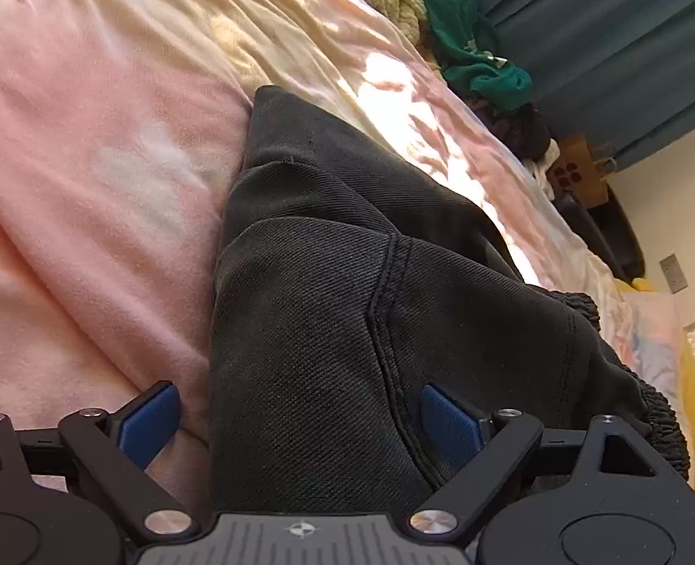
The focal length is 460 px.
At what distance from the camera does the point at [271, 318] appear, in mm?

144 mm from the camera.

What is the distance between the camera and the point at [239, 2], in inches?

The depth is 12.3 in.

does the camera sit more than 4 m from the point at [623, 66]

no

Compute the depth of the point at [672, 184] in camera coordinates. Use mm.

Somewhere near 1749 mm.

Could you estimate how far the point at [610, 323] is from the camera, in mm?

Somewhere near 921 mm.

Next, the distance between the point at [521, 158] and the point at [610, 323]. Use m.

About 0.712 m, straight-line.

